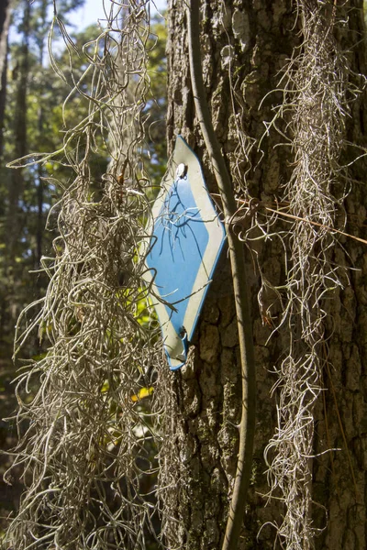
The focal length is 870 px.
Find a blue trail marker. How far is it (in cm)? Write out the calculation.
Location: (181, 251)
Edges: (175, 368), (184, 141)
Apparent span = √((184 − 175)² + (368 − 141)²) = 227 px
Physical span ≈ 14.5 cm
Depth = focal length × physical span ÷ apparent span = 870 × 14.5 ÷ 227 = 55.6 cm
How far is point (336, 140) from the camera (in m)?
0.524
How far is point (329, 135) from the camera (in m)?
0.521
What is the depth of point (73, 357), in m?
0.524
